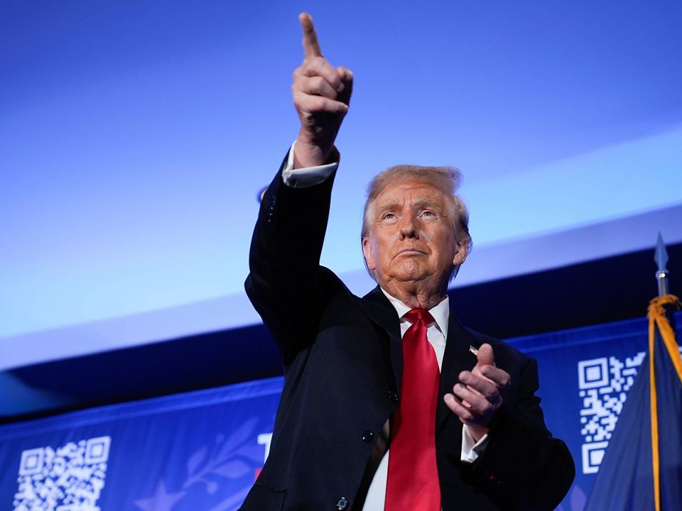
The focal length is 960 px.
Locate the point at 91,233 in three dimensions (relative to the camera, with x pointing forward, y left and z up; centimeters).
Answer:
(420, 108, 10)

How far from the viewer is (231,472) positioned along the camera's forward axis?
4.37 meters

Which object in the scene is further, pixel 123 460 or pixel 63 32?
pixel 123 460

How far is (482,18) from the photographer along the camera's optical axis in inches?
121

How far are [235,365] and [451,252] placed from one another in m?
3.19

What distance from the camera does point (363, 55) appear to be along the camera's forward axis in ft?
10.8

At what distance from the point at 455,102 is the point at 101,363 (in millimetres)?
2482

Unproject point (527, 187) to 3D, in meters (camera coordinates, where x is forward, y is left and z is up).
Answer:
(3.65, -0.71, 0.26)

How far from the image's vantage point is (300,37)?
330 cm

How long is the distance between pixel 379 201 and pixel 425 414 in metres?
0.50

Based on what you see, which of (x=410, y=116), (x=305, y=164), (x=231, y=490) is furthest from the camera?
(x=231, y=490)

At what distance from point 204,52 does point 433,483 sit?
7.27 feet

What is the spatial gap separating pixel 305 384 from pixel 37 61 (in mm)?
2319

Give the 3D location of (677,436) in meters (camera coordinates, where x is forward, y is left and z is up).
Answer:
(2.81, -0.99, -0.53)

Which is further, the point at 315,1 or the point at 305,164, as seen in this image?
the point at 315,1

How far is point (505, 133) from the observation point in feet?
11.4

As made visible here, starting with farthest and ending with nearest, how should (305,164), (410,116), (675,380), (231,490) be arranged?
(231,490) > (410,116) > (675,380) > (305,164)

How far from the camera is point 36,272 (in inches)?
176

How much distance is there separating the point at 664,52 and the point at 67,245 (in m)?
2.63

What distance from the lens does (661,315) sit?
306cm

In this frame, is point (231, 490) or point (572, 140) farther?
point (231, 490)

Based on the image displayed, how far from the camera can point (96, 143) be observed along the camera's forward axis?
375cm

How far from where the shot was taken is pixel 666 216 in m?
3.59
